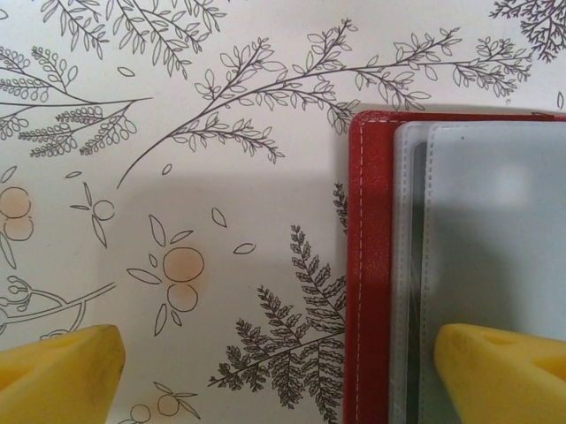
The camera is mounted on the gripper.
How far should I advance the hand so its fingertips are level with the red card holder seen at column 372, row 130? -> 0.026 m
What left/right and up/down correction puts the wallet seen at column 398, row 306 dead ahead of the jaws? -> right by 0.029 m / up by 0.008 m
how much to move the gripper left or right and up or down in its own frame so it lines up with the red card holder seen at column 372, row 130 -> right by 0.022 m / up by 0.051 m
